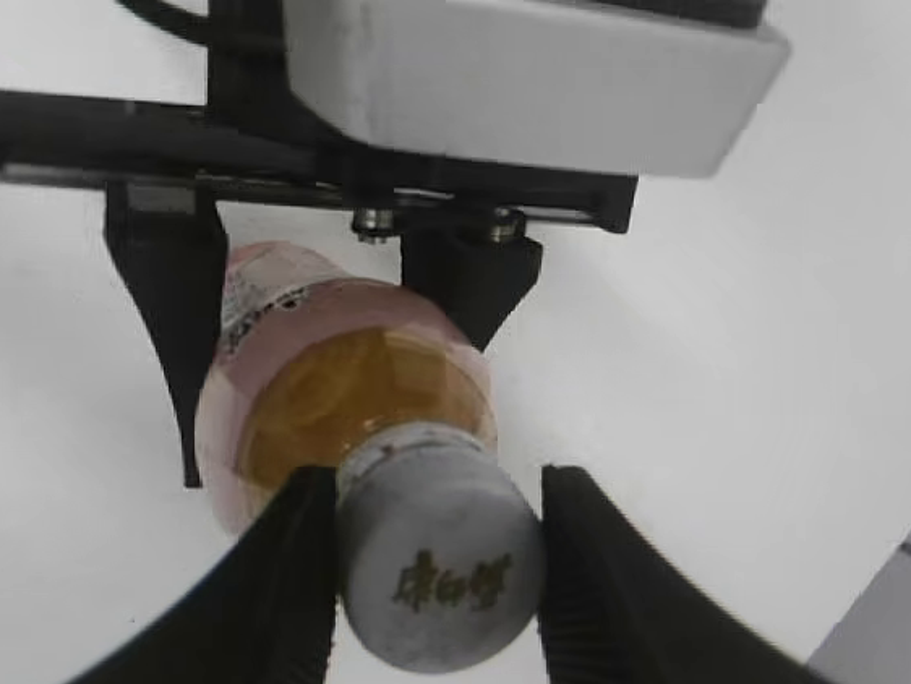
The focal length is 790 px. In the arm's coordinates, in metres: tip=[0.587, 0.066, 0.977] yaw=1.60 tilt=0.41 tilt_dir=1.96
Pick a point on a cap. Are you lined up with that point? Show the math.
Cap: pixel (440, 535)
Spot straight below the gripper: (442, 526)
Error right in the image ≈ -0.007 m
Error up in the image ≈ 0.007 m
Image right, in the arm's axes = (cos(yaw), sin(yaw)) = (cos(1.60), sin(1.60)) = (-0.029, 1.000)
Image up, in the arm's axes = (-sin(yaw), cos(yaw)) = (-1.000, -0.029)
Move = error right * image right + error up * image up = -0.007 * (-0.029, 1.000) + 0.007 * (-1.000, -0.029) = (-0.007, -0.007) m
Goal = tip + move = (0.587, 0.066) + (-0.007, -0.007) = (0.580, 0.059) m
Length of the move = sqrt((-0.007)^2 + (-0.007)^2) = 0.010 m
Lined up (within 0.02 m)? 0.010 < 0.02, so yes
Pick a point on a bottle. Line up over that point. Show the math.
Bottle: pixel (339, 371)
Spot straight below the gripper: (442, 526)
Error right in the image ≈ -0.007 m
Error up in the image ≈ 0.017 m
Image right, in the arm's axes = (cos(yaw), sin(yaw)) = (cos(1.60), sin(1.60)) = (-0.029, 1.000)
Image up, in the arm's axes = (-sin(yaw), cos(yaw)) = (-1.000, -0.029)
Move = error right * image right + error up * image up = -0.007 * (-0.029, 1.000) + 0.017 * (-1.000, -0.029) = (-0.017, -0.007) m
Goal = tip + move = (0.587, 0.066) + (-0.017, -0.007) = (0.570, 0.059) m
Length of the move = sqrt((-0.017)^2 + (-0.007)^2) = 0.018 m
Already lined up (within 0.02 m)? 0.018 < 0.02, so yes
